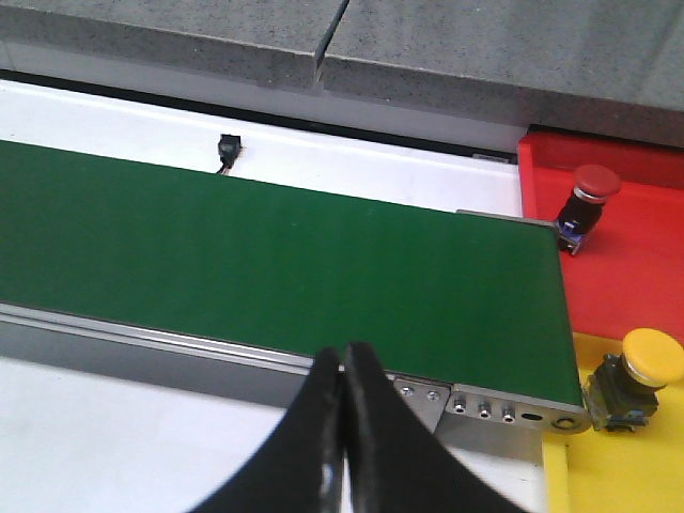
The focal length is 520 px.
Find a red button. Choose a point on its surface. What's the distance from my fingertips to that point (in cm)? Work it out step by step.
Where the fingertips would meet: pixel (348, 387), depth ≈ 11.7 cm
Red button: pixel (594, 179), depth ≈ 43.6 cm
Ahead = object depth - fingertip depth = 43.6 - 11.7 = 31.9 cm
Right of the fingertips ≈ 20.5 cm
Down from the fingertips ≈ -8.6 cm
Straight-line distance = sqrt(ahead^2 + right^2 + down^2) = sqrt(31.9^2 + 20.5^2 + (-8.6)^2) = 38.9 cm
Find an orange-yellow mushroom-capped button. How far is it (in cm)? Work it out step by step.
Pixel: (654, 355)
Edges: (653, 329), (653, 386)
Apparent size = 386 - 329 = 57 px
Physical size ≈ 3.6 cm
Distance from the camera = focal length * physical size / apparent size = 520 * 3.6 / 57 = 32.8 cm
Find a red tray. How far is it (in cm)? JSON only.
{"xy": [625, 277], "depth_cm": 46.6}
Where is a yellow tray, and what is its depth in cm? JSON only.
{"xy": [600, 470], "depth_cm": 34.5}
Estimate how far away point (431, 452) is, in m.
0.07
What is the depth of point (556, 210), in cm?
52.0
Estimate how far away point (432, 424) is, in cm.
33.7
